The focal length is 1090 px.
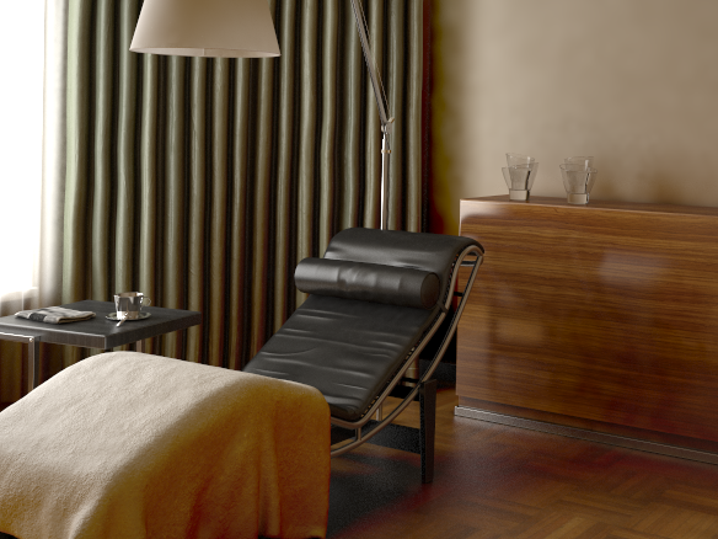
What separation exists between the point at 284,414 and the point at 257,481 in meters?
0.20

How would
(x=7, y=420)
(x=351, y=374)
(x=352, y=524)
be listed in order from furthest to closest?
(x=351, y=374) > (x=352, y=524) > (x=7, y=420)

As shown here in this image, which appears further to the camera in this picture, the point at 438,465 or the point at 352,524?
the point at 438,465

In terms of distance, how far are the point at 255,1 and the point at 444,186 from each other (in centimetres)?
200

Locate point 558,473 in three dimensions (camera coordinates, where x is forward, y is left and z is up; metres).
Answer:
(3.87, -0.70, -0.71)

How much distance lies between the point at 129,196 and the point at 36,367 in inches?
45.5

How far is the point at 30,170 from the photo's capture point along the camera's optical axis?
4624mm

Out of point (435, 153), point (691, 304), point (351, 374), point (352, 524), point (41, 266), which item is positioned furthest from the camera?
point (435, 153)

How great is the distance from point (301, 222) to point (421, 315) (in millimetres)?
1238

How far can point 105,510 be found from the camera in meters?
2.69

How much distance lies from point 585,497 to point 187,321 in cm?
148

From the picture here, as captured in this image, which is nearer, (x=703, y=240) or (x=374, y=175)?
(x=703, y=240)

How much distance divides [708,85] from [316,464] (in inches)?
87.2

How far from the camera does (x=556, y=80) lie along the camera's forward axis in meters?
4.63

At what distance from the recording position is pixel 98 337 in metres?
3.58

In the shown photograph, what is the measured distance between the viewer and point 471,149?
4.92m

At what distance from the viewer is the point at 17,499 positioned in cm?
285

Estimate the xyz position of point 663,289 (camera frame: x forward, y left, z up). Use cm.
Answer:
(398, -112, -8)

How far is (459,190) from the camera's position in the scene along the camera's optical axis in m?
4.99

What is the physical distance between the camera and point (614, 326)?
13.5 ft

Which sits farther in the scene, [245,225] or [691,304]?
[245,225]

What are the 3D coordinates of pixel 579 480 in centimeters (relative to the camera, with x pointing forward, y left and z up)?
(379, -76, -72)

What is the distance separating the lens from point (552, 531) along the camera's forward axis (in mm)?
3344
